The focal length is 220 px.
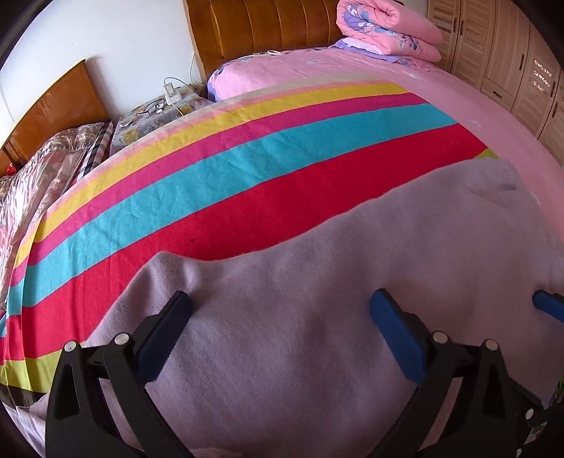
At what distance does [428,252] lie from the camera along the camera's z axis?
0.12 m

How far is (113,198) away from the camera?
184mm

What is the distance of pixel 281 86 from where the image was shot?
286mm

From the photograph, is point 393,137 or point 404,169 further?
point 393,137

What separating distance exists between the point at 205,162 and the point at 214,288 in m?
0.13

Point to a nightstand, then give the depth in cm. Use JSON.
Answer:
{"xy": [158, 112], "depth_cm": 78.8}

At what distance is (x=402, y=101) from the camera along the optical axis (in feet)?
0.85

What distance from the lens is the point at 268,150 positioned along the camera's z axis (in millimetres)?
196

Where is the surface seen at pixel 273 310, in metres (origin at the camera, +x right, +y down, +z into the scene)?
(-0.004, 0.041, 0.108)

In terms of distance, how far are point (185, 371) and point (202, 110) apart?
1.012 ft

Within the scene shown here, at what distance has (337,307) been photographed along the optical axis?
4.19 inches

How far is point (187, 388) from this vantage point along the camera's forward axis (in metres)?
0.09

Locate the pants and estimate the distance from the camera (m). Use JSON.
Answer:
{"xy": [317, 299], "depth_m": 0.108}

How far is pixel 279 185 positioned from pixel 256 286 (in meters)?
0.09

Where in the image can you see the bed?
[475,116]

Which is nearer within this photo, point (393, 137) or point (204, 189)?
point (204, 189)

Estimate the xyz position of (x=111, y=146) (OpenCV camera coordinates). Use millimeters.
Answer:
(-787, -393, 720)

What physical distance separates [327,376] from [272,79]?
76.8 centimetres

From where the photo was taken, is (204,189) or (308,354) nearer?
(308,354)

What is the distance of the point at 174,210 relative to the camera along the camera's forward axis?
16.5 cm
